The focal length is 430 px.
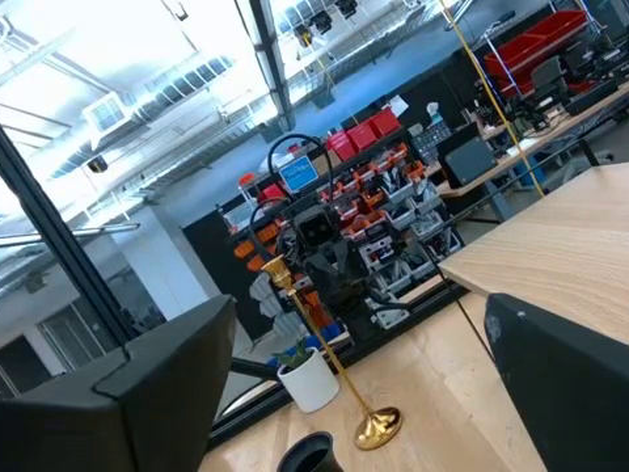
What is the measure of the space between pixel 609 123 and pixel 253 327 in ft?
13.35

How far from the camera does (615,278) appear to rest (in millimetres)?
227

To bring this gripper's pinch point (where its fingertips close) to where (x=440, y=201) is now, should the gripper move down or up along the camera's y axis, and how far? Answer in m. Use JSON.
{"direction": "up", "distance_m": 0.201}

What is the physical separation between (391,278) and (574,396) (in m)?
2.29

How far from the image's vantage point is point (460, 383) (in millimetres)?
492

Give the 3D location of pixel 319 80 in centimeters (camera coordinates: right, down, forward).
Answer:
(4.7, -152.4, 416.8)

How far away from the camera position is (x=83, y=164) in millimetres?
3690

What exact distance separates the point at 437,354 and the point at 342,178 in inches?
70.88

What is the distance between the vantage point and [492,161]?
7.187 ft

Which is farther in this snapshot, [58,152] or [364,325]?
[58,152]

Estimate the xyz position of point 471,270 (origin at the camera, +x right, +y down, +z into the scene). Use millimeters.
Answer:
(136, 30, 367)

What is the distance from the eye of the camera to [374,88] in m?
4.36

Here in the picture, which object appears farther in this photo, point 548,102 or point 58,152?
point 58,152

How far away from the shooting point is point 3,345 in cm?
420.5

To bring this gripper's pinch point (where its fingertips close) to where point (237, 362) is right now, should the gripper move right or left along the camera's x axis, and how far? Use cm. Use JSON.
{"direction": "left", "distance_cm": 14.2}

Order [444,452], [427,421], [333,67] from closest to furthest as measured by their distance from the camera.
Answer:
[444,452]
[427,421]
[333,67]

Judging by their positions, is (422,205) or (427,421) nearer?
(427,421)

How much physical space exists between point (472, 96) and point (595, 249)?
4.51 metres

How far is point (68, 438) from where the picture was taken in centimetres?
4.7

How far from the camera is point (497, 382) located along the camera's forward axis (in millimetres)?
456

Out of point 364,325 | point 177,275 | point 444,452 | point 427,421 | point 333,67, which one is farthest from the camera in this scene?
point 177,275

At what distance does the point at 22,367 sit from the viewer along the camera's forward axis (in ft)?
13.79

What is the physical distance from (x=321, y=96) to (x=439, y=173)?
216.5cm

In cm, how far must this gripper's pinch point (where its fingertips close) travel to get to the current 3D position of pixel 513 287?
21.9

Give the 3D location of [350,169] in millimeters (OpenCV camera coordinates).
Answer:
(197, -359, 2306)

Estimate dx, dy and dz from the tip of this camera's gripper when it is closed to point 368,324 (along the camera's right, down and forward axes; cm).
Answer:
(8.3, 13.5, 62.8)

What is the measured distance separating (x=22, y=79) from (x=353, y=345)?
10.691 feet
